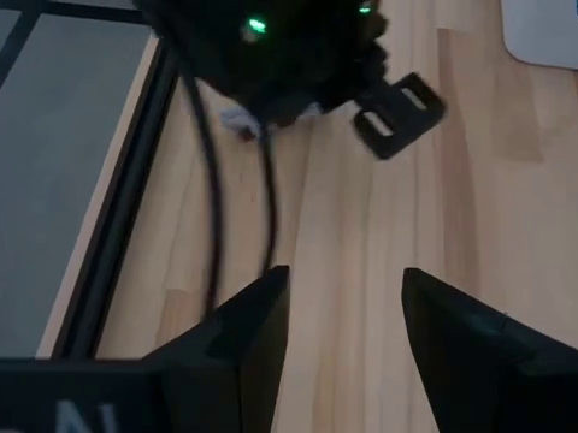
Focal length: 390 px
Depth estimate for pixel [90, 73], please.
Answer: 142.0 cm
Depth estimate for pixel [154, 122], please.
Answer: 33.7 cm
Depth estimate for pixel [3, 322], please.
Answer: 108.2 cm
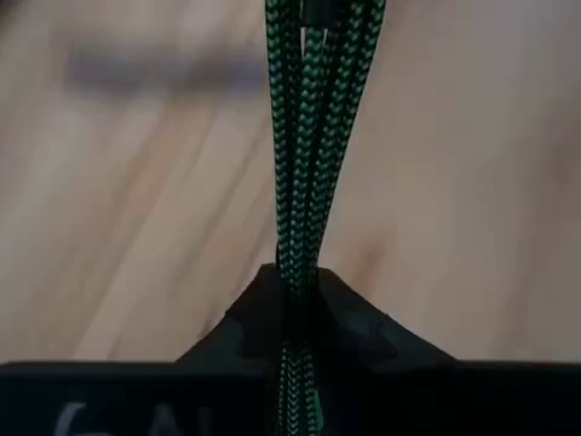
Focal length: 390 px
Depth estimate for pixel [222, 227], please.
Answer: 23.9 cm
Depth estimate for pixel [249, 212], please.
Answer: 24.3 cm
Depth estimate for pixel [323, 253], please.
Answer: 23.4 cm
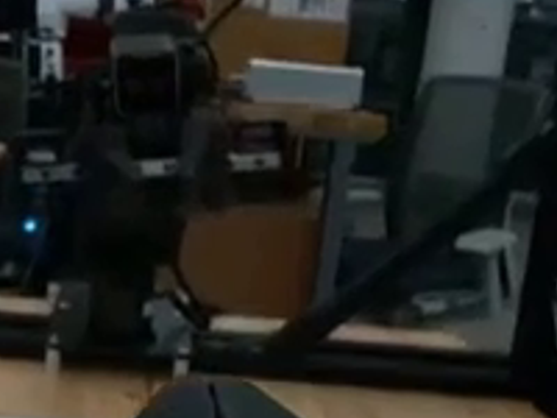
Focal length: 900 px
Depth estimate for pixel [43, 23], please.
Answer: 230.8 cm
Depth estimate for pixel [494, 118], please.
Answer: 288.4 cm
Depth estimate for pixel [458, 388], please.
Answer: 81.3 cm
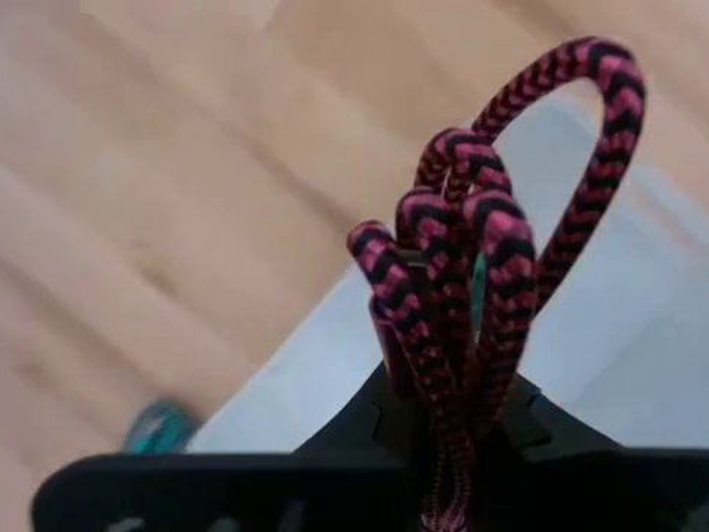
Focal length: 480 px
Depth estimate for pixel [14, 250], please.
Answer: 27.3 cm
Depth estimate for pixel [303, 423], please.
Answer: 26.0 cm
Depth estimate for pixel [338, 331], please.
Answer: 25.0 cm
